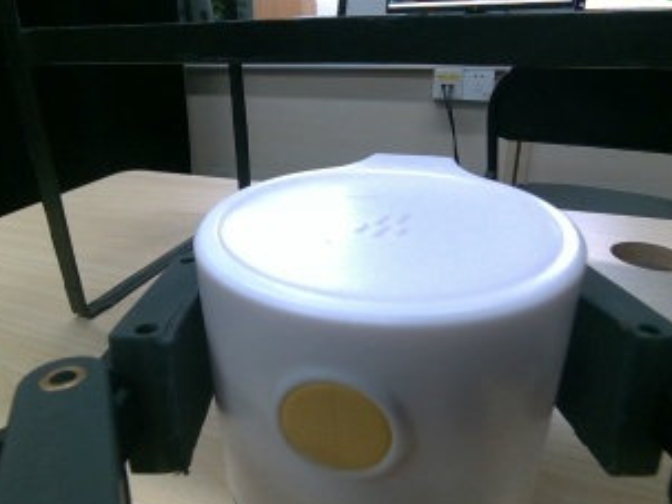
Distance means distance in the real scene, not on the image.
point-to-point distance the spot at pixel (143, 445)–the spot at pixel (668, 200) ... 1358 mm
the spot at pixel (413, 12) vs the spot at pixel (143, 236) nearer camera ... the spot at pixel (143, 236)
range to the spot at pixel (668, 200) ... 1148 mm
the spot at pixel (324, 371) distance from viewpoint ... 63 mm
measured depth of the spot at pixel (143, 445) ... 76 mm
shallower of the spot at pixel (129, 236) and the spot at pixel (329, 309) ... the spot at pixel (329, 309)
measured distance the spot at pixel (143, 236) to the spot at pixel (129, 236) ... 14 mm
